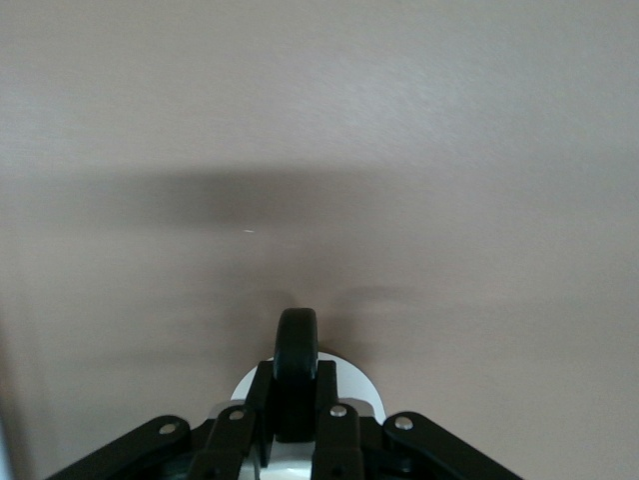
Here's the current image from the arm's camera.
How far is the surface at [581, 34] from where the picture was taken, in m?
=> I'd say 0.184 m.
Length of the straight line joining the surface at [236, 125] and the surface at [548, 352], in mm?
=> I'd say 214 mm.
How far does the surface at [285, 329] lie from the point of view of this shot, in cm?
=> The depth is 15.0 cm.
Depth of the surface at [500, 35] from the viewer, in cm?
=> Somewhere near 18.4 cm.
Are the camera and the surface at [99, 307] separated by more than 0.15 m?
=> Yes
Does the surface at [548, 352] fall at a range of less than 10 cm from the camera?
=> No
